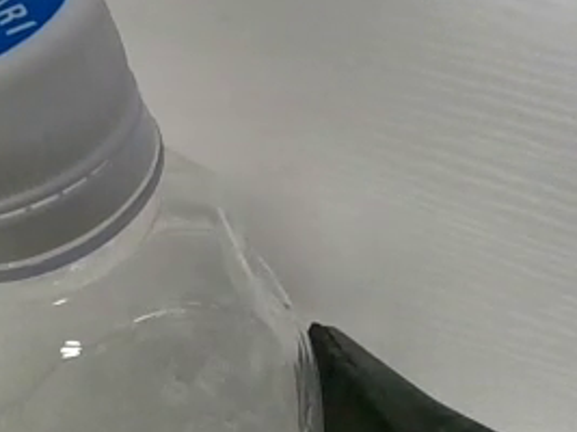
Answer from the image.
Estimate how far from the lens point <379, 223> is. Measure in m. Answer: 0.282 m.
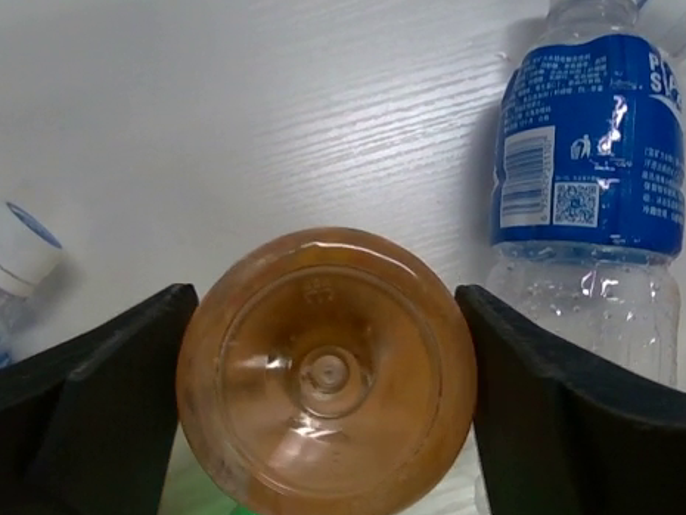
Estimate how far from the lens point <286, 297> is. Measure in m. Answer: 0.118 m.
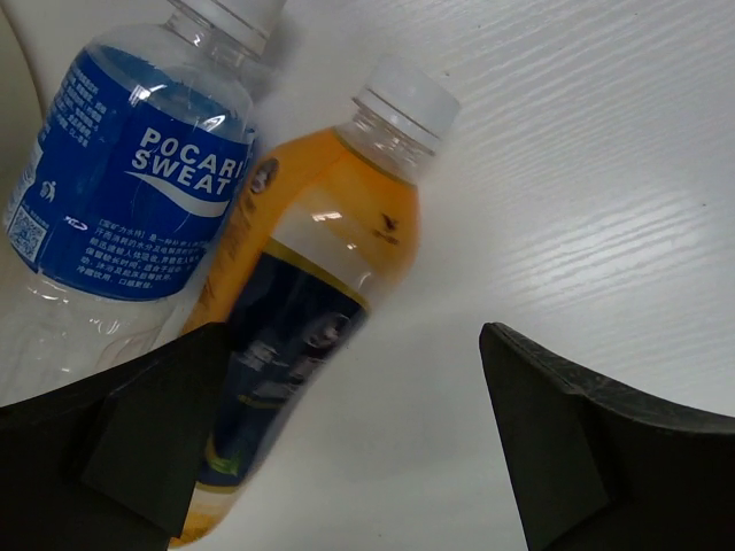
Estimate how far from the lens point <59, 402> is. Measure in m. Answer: 0.081 m.
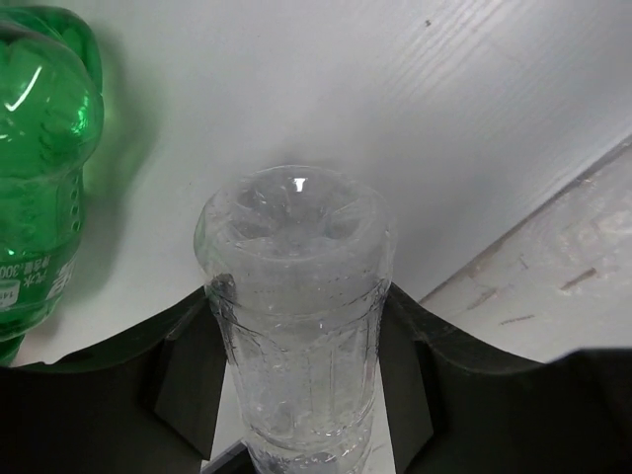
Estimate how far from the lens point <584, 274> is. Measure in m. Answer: 0.193 m.
